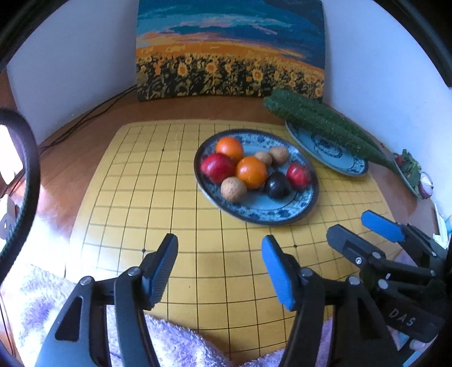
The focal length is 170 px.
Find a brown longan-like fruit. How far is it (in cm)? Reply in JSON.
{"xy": [233, 189], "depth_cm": 15.2}
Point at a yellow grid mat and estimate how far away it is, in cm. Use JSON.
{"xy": [147, 198], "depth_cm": 17.0}
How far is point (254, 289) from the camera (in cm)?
12.5
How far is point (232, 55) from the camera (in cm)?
29.3
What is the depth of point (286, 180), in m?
0.164
